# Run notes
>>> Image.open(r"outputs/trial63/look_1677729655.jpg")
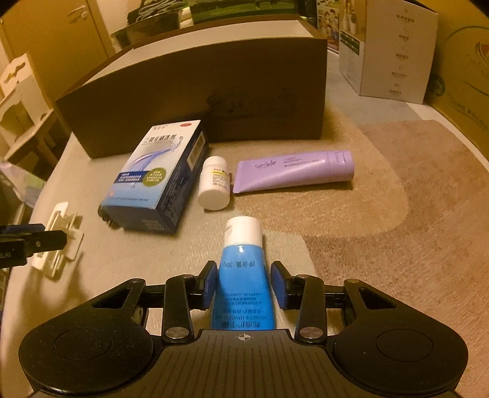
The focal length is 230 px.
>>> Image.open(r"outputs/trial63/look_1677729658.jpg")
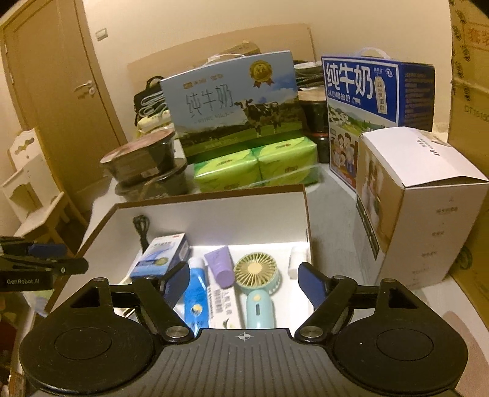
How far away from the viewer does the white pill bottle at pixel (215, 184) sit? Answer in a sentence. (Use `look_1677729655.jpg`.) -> Seen from the camera, the white pill bottle at pixel (215, 184) lies at a depth of 186 millimeters.
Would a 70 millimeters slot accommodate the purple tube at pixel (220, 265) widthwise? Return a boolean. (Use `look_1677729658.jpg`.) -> True
